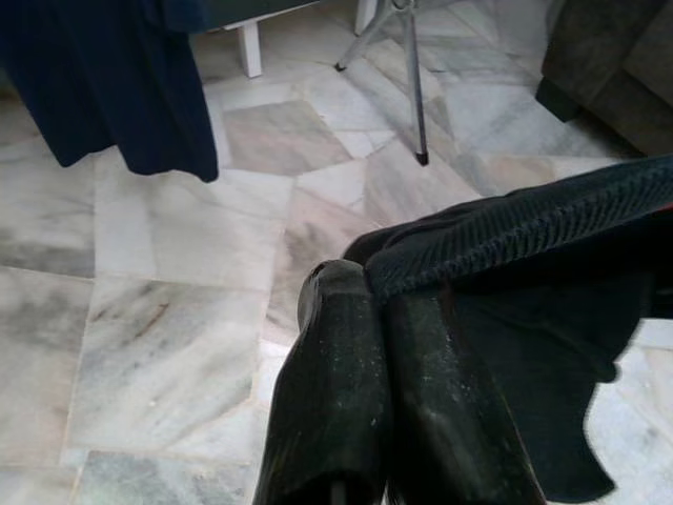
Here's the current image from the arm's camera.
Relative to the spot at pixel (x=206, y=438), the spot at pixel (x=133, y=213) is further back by 21 cm.
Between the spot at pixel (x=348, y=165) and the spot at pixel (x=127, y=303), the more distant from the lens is the spot at pixel (x=348, y=165).
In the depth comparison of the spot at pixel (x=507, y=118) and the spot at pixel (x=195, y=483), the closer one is the spot at pixel (x=195, y=483).
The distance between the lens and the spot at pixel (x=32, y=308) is 80 cm.
